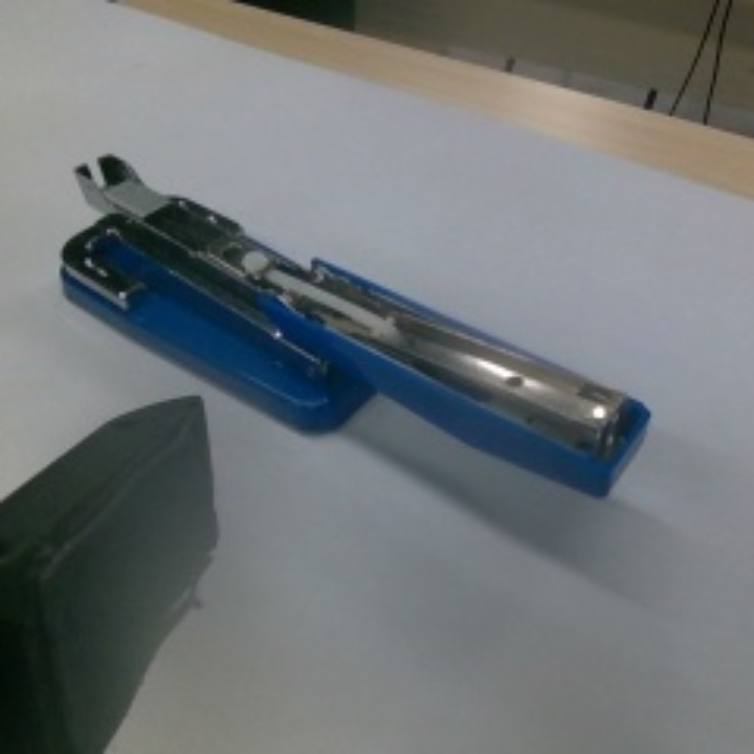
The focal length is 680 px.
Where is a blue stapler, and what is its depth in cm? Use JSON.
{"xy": [309, 337], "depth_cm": 19.6}
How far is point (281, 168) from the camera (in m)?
0.311
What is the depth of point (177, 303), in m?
0.227
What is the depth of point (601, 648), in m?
0.158
